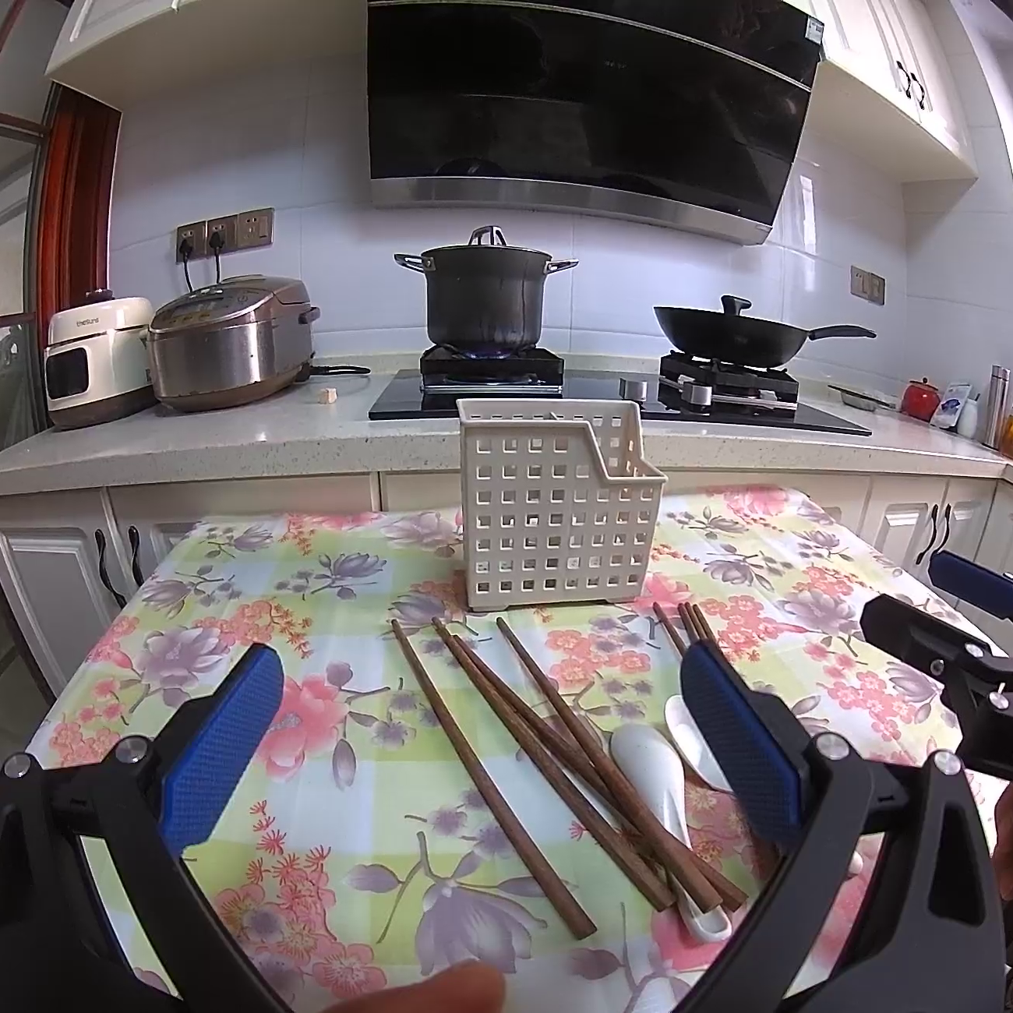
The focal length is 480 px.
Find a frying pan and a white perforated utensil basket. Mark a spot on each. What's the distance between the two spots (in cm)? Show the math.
Frying pan: at (725, 336), depth: about 68.8 cm
White perforated utensil basket: at (560, 487), depth: about 32.7 cm
Difference across the image: about 44.4 cm
Depth difference = 68.8 - 32.7 = 36.1 cm
Straight-line distance = sqrt(difference across the image^2 + depth difference^2) = sqrt(44.4^2 + 36.1^2) = 57.2 cm
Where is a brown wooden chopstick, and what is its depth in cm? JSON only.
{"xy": [569, 908], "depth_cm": 14.9}
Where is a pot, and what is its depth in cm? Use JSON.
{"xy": [486, 290], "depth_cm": 65.0}
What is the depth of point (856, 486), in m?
0.591
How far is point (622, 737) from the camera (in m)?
0.235
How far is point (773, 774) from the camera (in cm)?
6.4
